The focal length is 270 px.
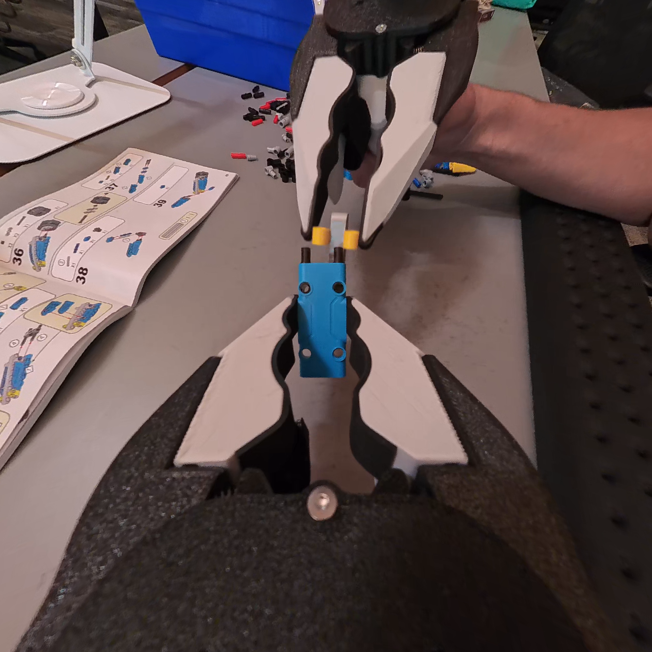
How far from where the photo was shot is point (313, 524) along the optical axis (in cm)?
4.9

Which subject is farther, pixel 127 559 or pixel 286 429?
pixel 286 429

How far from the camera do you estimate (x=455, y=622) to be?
0.039 meters

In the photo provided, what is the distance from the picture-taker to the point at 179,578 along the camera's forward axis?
4.3 centimetres

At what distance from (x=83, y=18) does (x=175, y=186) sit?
246 mm

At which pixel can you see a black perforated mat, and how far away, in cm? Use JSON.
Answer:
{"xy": [582, 352], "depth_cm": 19.8}

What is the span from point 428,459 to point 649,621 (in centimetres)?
17.2

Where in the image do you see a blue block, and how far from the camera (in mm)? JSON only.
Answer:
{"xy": [322, 328], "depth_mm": 133}

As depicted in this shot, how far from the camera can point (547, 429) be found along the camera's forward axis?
0.178m

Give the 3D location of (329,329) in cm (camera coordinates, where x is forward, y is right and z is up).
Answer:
(13.3, 0.2, -0.2)

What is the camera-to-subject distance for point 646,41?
796 millimetres

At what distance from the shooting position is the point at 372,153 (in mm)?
198

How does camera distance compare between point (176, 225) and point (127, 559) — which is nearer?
point (127, 559)

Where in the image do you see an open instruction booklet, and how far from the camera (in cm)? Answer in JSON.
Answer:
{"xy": [88, 247], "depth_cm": 21.1}

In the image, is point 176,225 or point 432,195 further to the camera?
point 432,195

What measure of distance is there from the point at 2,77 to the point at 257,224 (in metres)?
0.430

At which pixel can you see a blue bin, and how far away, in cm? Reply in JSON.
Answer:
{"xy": [225, 35], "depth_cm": 38.3}

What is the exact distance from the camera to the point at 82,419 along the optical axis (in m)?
0.163

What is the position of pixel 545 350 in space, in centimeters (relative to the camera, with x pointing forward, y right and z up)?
(20.6, 16.6, -1.9)

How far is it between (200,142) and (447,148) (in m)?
0.277

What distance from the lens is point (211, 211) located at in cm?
26.7

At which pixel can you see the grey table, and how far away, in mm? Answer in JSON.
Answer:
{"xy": [441, 300], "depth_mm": 238}
